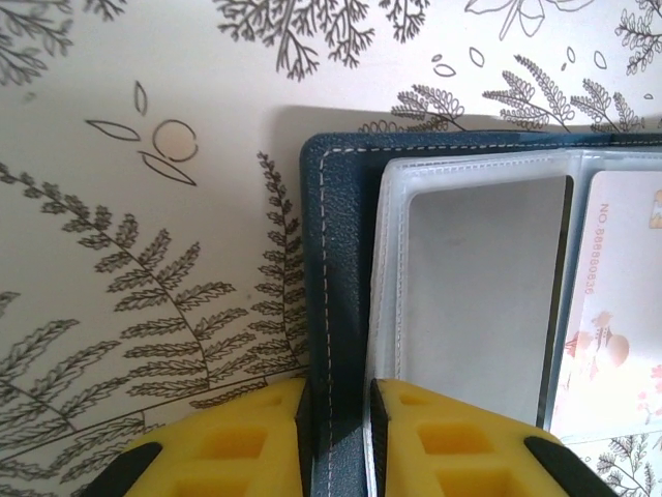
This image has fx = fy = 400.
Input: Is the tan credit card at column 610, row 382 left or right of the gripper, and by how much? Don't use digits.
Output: Right by nine centimetres
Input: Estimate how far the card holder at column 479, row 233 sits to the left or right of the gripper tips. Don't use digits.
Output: Right by three centimetres
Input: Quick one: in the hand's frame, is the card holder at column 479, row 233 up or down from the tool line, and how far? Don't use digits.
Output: Up by three centimetres
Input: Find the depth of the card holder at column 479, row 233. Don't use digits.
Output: Ten centimetres
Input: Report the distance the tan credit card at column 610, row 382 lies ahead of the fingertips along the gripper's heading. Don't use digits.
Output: Three centimetres
